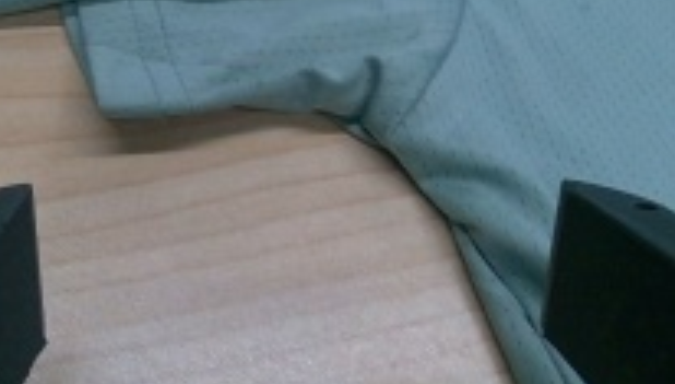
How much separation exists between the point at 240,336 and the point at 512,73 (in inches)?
3.67

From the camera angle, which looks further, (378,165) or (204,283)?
(378,165)

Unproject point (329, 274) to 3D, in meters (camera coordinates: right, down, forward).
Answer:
(-0.002, 0.016, 0.140)

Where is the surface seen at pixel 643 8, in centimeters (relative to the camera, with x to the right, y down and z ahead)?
(7.9, -4.8, 20.1)

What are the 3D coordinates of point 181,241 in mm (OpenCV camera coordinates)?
(-30, 10, 135)

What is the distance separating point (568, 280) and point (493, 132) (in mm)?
68

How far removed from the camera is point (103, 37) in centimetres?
14.6

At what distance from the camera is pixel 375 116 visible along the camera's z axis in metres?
0.16

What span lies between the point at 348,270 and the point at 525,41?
0.264 feet

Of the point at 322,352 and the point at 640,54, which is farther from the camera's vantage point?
the point at 640,54

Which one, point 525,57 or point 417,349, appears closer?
point 417,349

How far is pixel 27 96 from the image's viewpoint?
142mm

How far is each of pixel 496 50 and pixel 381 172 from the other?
48 mm

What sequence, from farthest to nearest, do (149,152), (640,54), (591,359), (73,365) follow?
1. (640,54)
2. (149,152)
3. (73,365)
4. (591,359)

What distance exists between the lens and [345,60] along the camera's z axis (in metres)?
0.16

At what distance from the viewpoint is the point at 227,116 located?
15.2cm

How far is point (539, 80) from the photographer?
7.04 inches

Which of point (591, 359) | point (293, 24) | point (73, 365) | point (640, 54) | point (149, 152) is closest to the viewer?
point (591, 359)

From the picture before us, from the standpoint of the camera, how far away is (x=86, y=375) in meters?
0.12

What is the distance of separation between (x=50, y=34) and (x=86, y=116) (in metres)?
0.02

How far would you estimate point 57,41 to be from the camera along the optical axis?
0.15 m

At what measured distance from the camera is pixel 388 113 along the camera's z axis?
156 mm

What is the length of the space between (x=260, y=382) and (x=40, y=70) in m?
0.08
